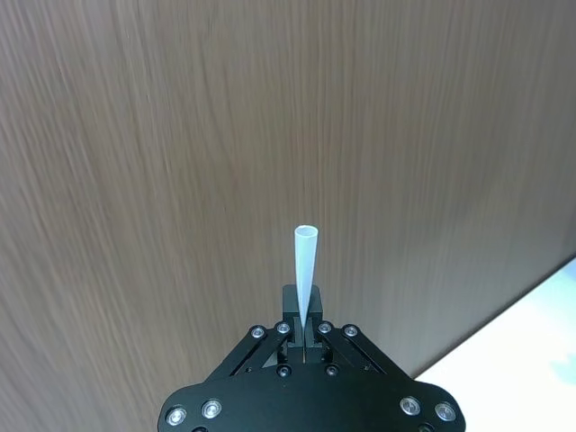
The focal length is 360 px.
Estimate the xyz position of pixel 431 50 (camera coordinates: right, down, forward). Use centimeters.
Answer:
(10.5, -12.2, 25.6)

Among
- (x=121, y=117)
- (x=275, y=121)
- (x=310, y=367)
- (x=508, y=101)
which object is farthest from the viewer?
(x=508, y=101)

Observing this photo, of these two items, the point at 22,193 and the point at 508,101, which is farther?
the point at 508,101

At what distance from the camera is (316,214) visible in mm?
248

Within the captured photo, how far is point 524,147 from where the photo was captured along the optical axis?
38.7 cm

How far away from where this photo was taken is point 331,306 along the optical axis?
0.962ft

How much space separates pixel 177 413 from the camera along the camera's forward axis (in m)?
0.120

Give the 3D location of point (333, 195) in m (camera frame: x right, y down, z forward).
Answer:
(0.033, -0.016, 0.251)

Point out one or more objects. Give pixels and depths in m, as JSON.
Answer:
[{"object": "straw", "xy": [305, 270], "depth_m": 0.161}, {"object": "wood wall", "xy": [270, 117], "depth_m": 0.202}]

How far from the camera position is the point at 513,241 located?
462mm

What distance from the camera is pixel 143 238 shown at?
184 mm

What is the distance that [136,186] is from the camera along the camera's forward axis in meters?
0.173

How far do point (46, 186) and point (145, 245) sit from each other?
53 millimetres

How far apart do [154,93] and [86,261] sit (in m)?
0.088

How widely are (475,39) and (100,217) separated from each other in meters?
0.298

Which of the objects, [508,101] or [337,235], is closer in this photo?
[337,235]

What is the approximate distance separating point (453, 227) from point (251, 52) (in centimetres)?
27.6

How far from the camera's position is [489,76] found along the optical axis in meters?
0.305
